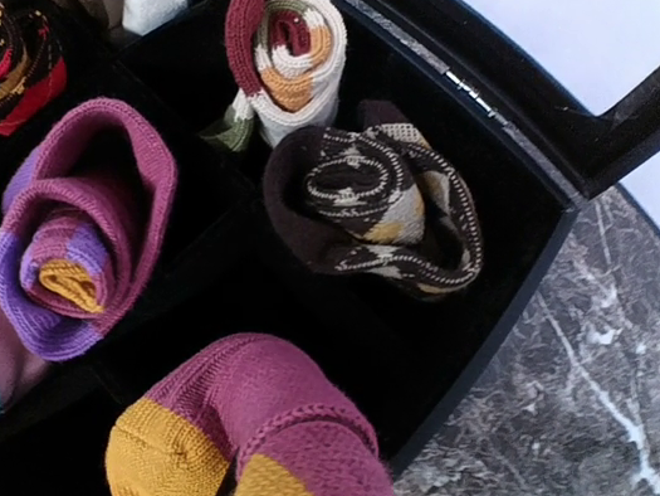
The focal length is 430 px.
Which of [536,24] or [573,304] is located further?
[573,304]

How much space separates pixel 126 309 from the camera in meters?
0.116

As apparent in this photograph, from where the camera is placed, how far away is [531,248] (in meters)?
0.141

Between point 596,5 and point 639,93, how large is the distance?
0.110ft

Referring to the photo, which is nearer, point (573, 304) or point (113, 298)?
point (113, 298)

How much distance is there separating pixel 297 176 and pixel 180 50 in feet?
0.297

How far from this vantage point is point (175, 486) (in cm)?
8.7

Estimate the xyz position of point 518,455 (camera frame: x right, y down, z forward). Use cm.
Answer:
(9.8, 10.5, 19.0)

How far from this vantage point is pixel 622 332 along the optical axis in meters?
0.226

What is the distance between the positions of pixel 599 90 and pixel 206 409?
16.6cm

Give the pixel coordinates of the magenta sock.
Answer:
(265, 445)

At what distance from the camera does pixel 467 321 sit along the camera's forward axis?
0.133 metres

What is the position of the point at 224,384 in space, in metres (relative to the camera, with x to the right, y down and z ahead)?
(-0.026, 0.034, 0.102)

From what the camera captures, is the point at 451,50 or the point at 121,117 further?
the point at 451,50

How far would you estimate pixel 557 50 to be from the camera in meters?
0.134

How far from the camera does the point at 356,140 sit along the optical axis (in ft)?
0.424

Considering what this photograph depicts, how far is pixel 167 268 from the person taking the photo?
0.128 metres

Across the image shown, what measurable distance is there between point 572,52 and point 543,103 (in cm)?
2.3
